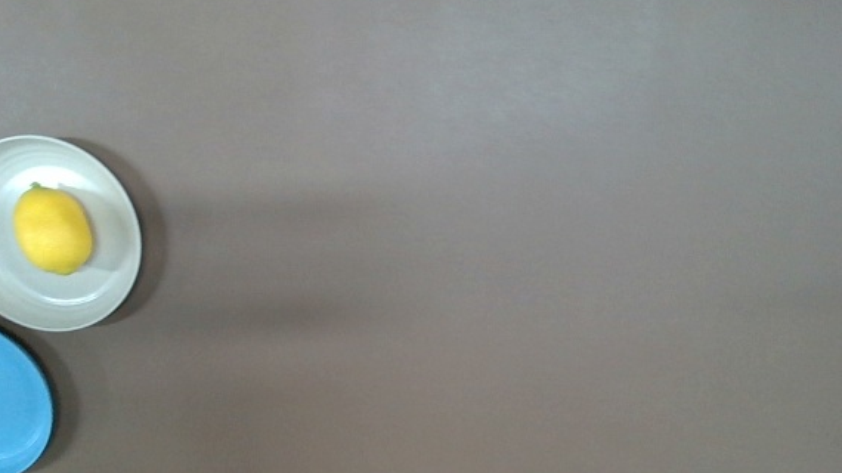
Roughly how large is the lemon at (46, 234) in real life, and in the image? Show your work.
Actual span ~ 6.6 cm
Opposite edges: (26, 255), (79, 203)
Apparent span = sqrt((79 - 26)**2 + (255 - 203)**2) = 74 px
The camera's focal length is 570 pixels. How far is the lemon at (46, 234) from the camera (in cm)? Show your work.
Distance = focal length * actual span / apparent span = 570 * 6.6 / 74 = 50.8 cm
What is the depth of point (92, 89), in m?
0.550
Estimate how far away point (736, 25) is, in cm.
50.6
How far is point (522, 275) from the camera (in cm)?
57.3
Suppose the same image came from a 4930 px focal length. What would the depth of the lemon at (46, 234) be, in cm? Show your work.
Distance = focal length * actual span / apparent span = 4930 * 6.6 / 74 = 439.7 cm
